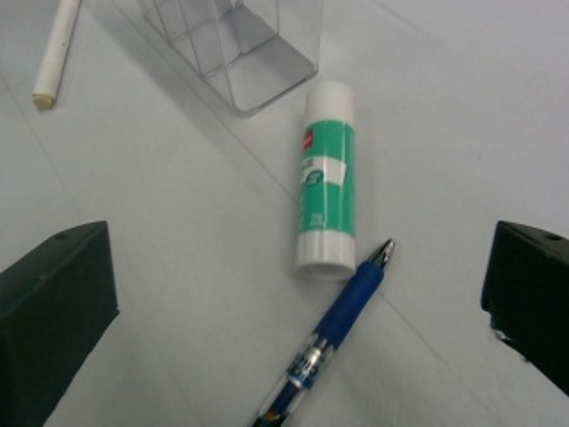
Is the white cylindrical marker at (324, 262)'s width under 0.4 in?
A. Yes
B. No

B

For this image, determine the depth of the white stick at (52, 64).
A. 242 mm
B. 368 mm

A

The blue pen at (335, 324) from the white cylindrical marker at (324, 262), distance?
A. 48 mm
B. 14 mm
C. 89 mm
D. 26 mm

D

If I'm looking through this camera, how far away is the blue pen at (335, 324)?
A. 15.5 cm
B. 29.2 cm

A

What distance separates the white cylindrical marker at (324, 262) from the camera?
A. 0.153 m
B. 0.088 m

A

